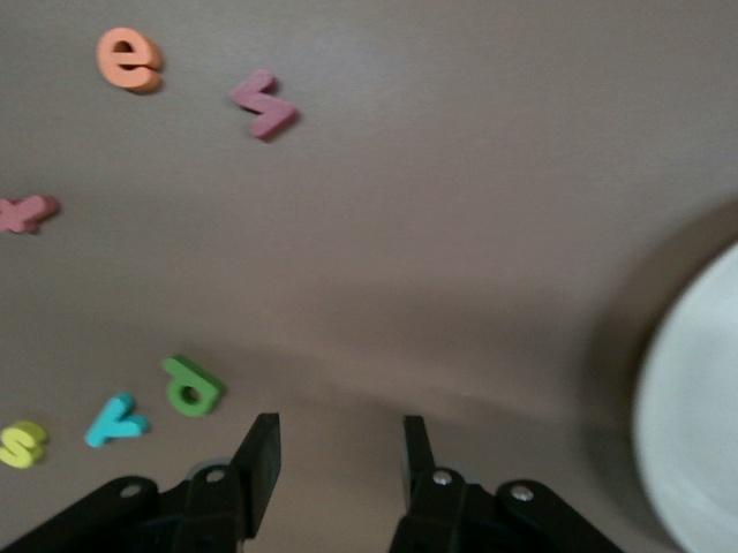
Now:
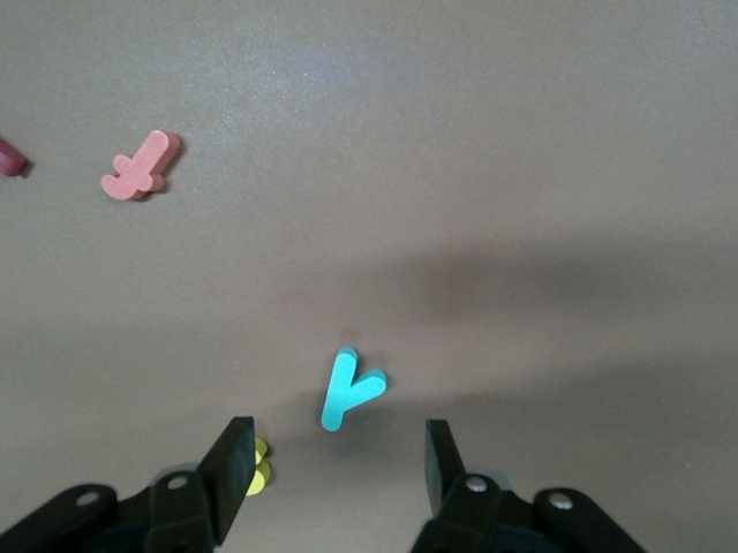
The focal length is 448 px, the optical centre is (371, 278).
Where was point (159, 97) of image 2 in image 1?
[53, 169]
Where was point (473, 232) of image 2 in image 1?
[237, 356]
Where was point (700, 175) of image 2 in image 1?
[395, 385]
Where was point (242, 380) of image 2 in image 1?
[44, 385]
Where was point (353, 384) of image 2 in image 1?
[117, 422]
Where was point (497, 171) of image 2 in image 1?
[266, 324]
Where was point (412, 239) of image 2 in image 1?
[195, 342]
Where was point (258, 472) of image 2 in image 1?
[28, 455]
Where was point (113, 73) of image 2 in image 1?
[25, 137]
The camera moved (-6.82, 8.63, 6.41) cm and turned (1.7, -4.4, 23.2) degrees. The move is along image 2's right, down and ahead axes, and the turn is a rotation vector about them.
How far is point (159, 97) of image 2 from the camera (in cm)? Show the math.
Match in image 1: (53, 169)
Lens distortion: small
Without the rotation = (53, 169) rotated by (-1.7, 4.4, -23.2) degrees = (89, 308)
Parallax in y = 308 - 97 = 211 px
Pixels from centre = 308 - 278 = 30 px
Depth = (focal length · move down - pixels from centre · move ahead) / parallax = (448 · 8.63 - 30 · 6.41) / 211 = (3866.24 - 192.3) / 211 = 3673.94 / 211 = 17.4 cm
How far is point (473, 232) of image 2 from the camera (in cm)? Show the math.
Match in image 1: (237, 356)
Lens distortion: small
Without the rotation = (237, 356) rotated by (-1.7, 4.4, -23.2) degrees = (315, 407)
Parallax in y = 407 - 232 = 175 px
Pixels from centre = 407 - 278 = 129 px
Depth = (focal length · move down - pixels from centre · move ahead) / parallax = (448 · 8.63 - 129 · 6.41) / 175 = (3866.24 - 826.89) / 175 = 3039.35 / 175 = 17.4 cm
